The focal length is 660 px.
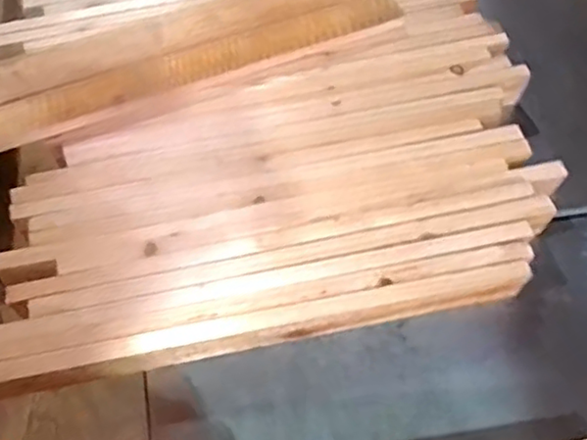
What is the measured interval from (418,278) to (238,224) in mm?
174

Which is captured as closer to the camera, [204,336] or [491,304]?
[204,336]

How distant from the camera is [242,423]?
23.03 inches

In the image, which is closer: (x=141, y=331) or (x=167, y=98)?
(x=141, y=331)

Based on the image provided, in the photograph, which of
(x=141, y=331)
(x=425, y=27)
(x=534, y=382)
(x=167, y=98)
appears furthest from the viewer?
(x=425, y=27)

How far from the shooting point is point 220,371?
1.978ft

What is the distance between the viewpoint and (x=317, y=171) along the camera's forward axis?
2.177 ft

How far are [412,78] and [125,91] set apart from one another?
1.019ft

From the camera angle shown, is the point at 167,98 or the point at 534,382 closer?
the point at 534,382

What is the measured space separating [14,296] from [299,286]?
0.845 feet

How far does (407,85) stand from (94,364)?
0.43 m

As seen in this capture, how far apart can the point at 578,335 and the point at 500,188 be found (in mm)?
158

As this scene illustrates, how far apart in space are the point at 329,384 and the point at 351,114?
28.2 centimetres

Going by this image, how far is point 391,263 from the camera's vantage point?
24.01 inches

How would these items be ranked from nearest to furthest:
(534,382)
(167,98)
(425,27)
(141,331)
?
(141,331)
(534,382)
(167,98)
(425,27)

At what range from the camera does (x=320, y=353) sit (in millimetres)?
619

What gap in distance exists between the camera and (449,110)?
714 millimetres

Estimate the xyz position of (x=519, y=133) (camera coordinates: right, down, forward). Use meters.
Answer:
(0.234, -0.089, 0.697)

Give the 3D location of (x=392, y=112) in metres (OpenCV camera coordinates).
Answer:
(0.105, -0.115, 0.706)

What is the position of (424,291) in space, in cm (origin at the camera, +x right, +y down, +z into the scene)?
(11.9, 6.5, 60.4)

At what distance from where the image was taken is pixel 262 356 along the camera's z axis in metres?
0.61

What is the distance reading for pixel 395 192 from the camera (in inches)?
25.62

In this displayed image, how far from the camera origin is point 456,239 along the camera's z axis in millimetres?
622
